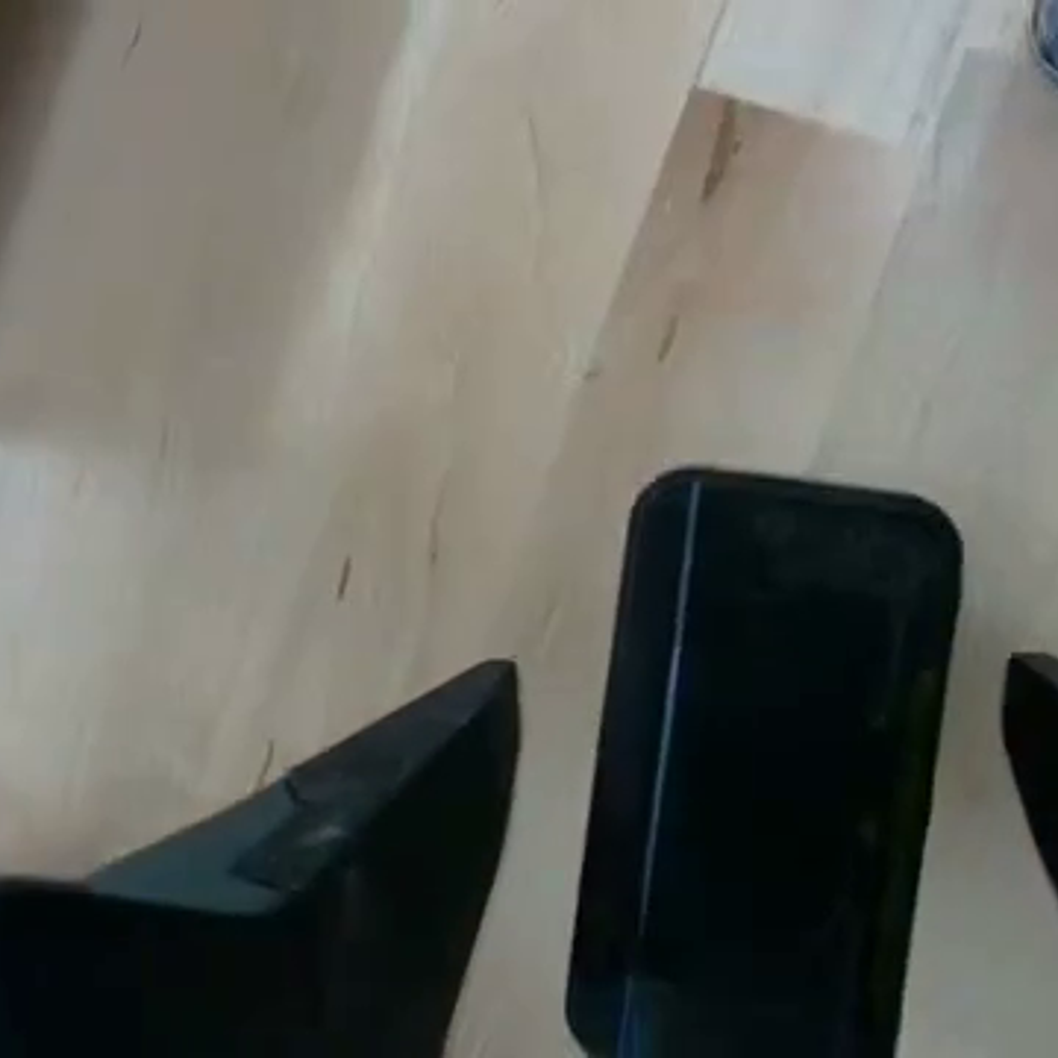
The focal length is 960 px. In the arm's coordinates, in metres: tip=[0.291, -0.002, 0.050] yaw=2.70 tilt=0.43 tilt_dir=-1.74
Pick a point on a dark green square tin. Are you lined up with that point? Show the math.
Dark green square tin: pixel (792, 794)
Where the gripper would land: (753, 702)
Offset right in the image ≈ 0.003 m
Offset up in the image ≈ -0.005 m
Image right, in the arm's axes = (cos(yaw), sin(yaw)) = (cos(2.70), sin(2.70)) = (-0.904, 0.427)
Image up, in the arm's axes = (-sin(yaw), cos(yaw)) = (-0.427, -0.904)
Move = offset right × image right + offset up × image up = 0.003 × (-0.904, 0.427) + (-0.005) × (-0.427, -0.904) = (-0.001, 0.006) m
Goal = tip + move = (0.291, -0.002) + (-0.001, 0.006) = (0.290, 0.004) m
Distance to move = √((-0.001)² + 0.006²) = 0.006 m
Lined up (within 0.02 m)? 0.006 < 0.02, so yes
